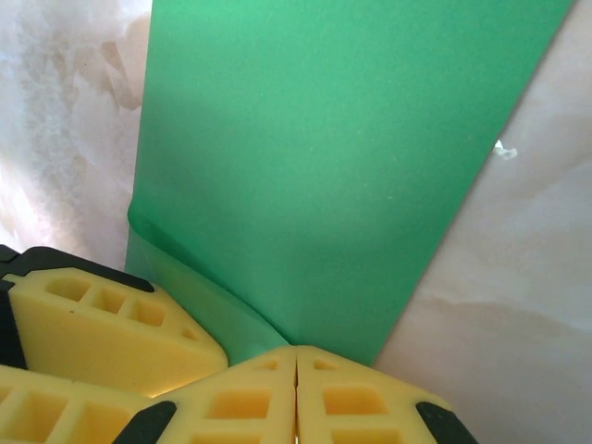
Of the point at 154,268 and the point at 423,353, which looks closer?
the point at 423,353

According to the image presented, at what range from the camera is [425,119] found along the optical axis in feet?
0.214

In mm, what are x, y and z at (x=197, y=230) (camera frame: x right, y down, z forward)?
(-29, 1, 108)

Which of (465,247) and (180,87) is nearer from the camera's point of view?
(465,247)

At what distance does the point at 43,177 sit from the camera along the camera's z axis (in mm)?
164

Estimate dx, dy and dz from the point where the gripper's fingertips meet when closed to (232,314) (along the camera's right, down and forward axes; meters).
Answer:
(-0.019, -0.009, 0.012)

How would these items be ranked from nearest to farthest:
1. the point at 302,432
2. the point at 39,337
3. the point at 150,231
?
the point at 302,432
the point at 39,337
the point at 150,231

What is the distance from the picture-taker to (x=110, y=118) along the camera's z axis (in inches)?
4.82

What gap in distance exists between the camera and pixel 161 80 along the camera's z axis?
4.08 inches

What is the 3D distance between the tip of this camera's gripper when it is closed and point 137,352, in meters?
0.045

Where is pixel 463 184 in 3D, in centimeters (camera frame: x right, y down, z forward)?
(3.0, -0.7, 6.4)

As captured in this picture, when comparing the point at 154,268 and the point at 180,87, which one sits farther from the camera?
the point at 154,268

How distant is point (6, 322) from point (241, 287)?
0.060m

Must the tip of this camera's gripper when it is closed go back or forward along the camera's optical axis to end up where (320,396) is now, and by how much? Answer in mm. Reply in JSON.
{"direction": "back", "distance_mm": 27}

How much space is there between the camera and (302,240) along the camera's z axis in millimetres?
87

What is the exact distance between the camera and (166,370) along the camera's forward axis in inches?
4.05

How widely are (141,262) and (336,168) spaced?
0.085 metres

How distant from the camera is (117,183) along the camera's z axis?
5.06 inches

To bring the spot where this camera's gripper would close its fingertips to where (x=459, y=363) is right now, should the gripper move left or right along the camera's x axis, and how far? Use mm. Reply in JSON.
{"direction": "right", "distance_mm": 32}

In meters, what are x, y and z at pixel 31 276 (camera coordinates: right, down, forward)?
(-0.075, 0.014, 0.102)

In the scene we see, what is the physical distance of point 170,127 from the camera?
0.106 metres

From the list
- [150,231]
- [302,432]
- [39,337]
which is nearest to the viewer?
[302,432]

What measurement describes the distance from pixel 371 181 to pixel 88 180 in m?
0.117

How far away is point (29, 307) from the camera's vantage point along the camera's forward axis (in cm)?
9.3

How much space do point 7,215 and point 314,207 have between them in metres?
0.204

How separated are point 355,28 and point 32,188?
6.86 inches

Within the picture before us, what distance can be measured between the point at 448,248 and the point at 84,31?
0.132m
